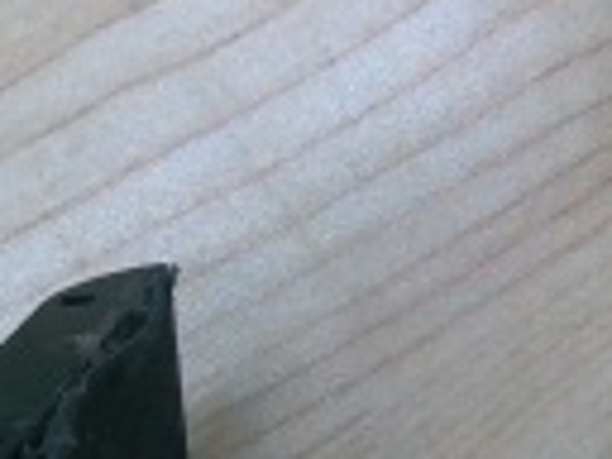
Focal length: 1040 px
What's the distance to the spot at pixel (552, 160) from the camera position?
about 118 mm
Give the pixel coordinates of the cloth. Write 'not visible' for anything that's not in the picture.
not visible
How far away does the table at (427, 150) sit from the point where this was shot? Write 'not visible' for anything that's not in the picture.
about 120 mm
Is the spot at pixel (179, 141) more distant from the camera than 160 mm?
nope
